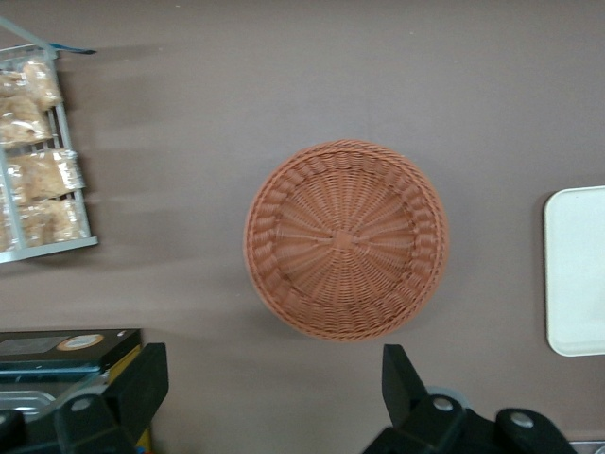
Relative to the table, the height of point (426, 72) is 0.0 cm.
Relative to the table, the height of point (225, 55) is 0.0 cm.
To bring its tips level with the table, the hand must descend 42.7 cm.
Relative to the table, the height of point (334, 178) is 1.6 cm.
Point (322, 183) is 1.6 cm above the table.
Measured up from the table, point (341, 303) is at 1.7 cm.
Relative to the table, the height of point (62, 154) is 4.3 cm.
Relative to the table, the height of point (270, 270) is 3.0 cm.
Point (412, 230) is 1.9 cm above the table.
